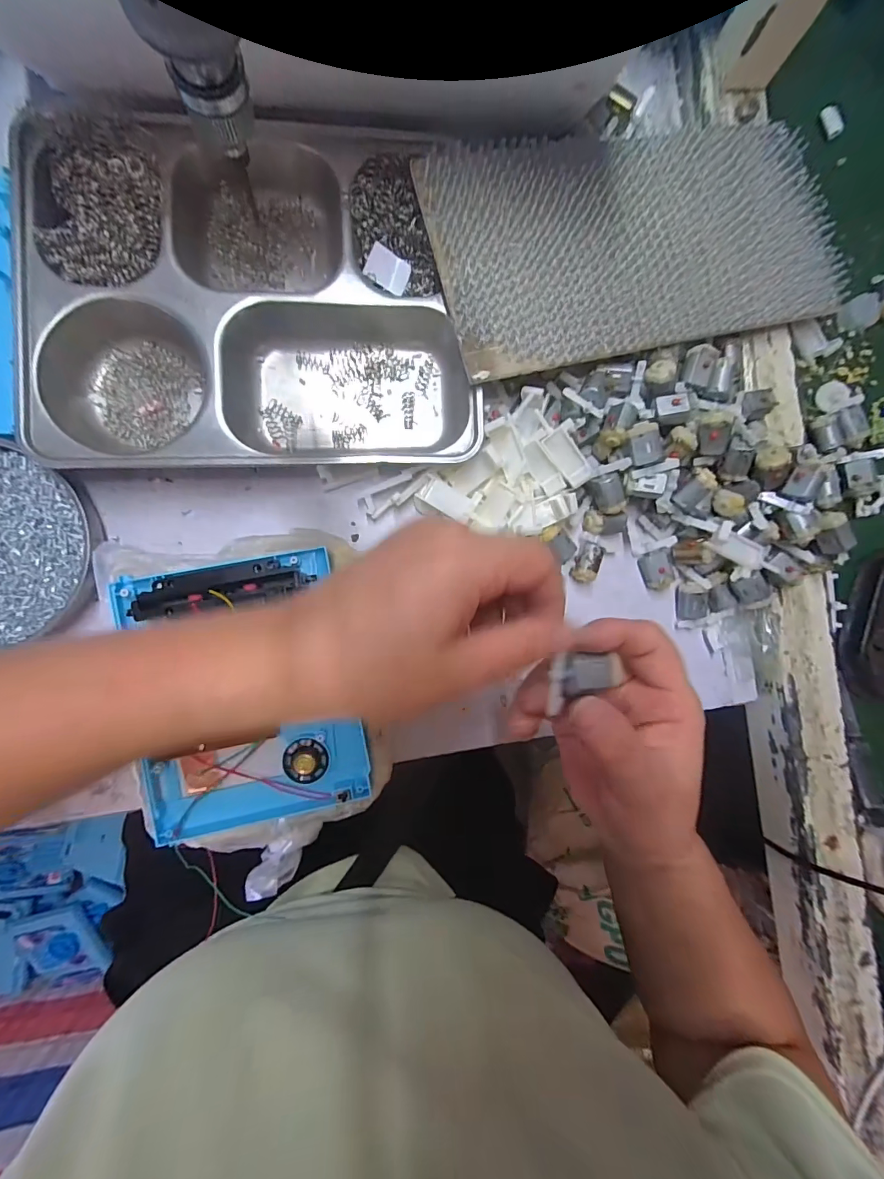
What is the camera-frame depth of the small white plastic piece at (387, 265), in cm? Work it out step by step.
Edge pixels: (367, 256), (408, 285)
Physical span across the view: about 3.4 cm
Apparent span = sqrt((408 - 367)^2 + (285 - 256)^2) = 50 px
Focal length: about 440 px
Depth = focal length * physical span / apparent span = 440 * 3.4 / 50 = 29.9 cm
